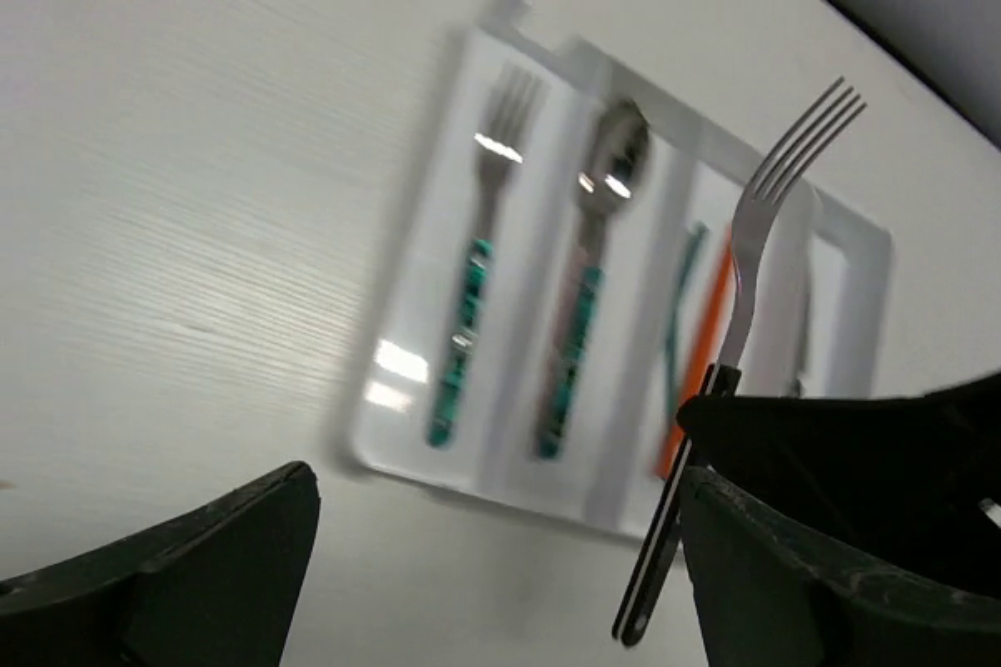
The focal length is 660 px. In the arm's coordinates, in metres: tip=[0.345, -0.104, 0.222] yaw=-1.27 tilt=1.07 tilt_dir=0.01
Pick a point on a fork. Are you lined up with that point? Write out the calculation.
Fork: at (516, 95)
Going straight down, the gripper lands at: (326, 479)
Offset right in the image ≈ 0.099 m
Offset up in the image ≈ 0.227 m
Image right, in the arm's axes = (cos(yaw), sin(yaw)) = (cos(-1.27), sin(-1.27)) = (0.296, -0.955)
Image up, in the arm's axes = (-sin(yaw), cos(yaw)) = (0.955, 0.296)
Move = offset right × image right + offset up × image up = 0.099 × (0.296, -0.955) + 0.227 × (0.955, 0.296) = (0.246, -0.027) m
Target = tip + move = (0.345, -0.104) + (0.246, -0.027) = (0.591, -0.131) m
Length of the move = √(0.246² + (-0.027)²) = 0.247 m
Lined up (within 0.02 m)? 0.247 ≥ 0.02, so no
